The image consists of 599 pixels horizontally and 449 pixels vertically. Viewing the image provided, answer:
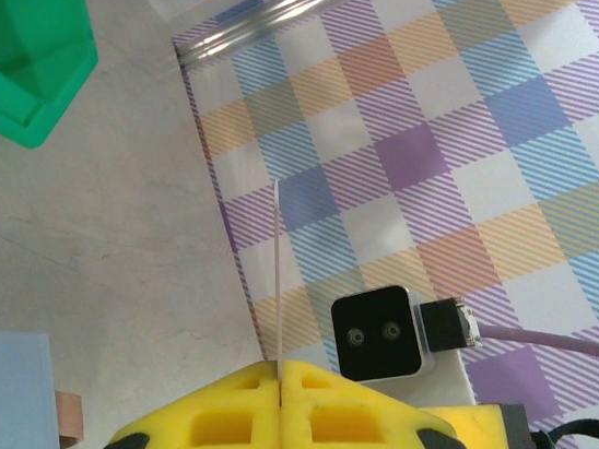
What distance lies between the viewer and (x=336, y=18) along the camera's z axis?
754 mm

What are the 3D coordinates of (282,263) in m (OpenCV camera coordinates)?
(-0.027, 0.062, 0.679)

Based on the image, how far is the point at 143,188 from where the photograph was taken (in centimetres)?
42.7

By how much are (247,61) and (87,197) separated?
53.3 cm

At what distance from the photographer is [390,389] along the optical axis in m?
0.200

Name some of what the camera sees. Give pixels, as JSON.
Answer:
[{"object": "card", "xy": [277, 276]}]

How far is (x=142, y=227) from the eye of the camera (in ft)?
1.297

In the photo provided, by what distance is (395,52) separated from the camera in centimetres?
71.4

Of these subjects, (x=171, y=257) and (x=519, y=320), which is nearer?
(x=171, y=257)

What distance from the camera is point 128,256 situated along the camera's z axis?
13.97 inches

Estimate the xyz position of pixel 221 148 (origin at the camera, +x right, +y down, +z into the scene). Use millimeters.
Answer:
(-138, -135, 752)

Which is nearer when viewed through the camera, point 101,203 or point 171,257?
point 101,203

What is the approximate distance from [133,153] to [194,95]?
39.4 centimetres

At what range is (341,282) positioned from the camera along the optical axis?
65.4 centimetres

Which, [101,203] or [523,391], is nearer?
[101,203]

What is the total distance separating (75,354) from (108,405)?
4.1 centimetres

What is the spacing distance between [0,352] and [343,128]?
59.8 centimetres

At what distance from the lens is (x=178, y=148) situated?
1.858ft
